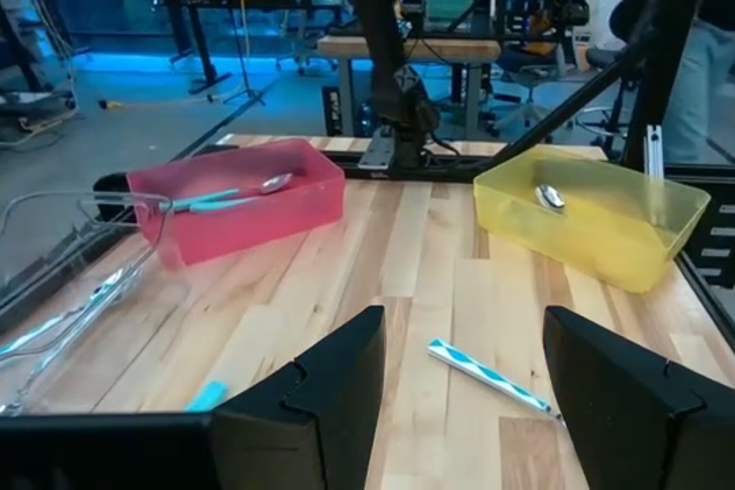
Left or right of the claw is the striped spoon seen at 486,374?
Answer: right
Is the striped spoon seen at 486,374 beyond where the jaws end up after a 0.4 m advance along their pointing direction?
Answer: No
